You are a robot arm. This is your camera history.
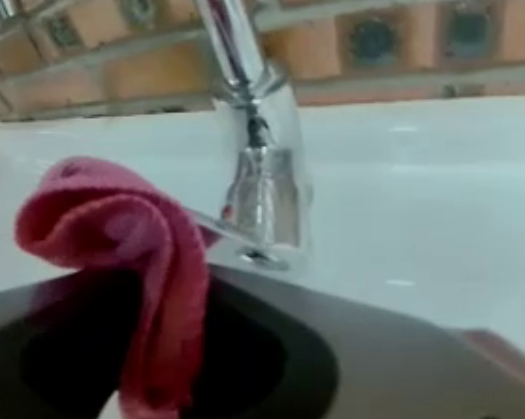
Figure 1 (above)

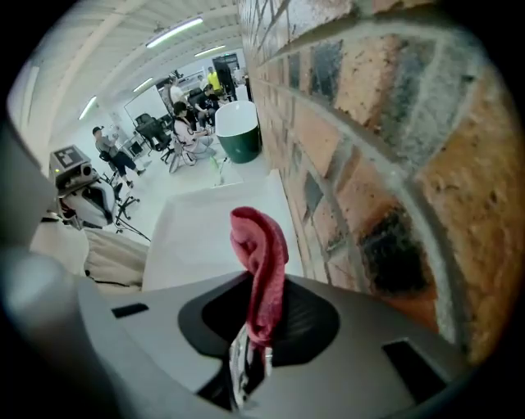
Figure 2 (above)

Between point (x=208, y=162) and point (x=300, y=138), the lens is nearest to point (x=300, y=138).
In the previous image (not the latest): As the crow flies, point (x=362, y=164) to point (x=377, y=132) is 25 mm.
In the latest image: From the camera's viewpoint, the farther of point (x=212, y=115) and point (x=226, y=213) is point (x=212, y=115).
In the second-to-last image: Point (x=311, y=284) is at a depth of 203 mm.
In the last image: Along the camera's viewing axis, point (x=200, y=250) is 373 mm out.
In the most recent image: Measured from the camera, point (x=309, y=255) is 195 mm away.
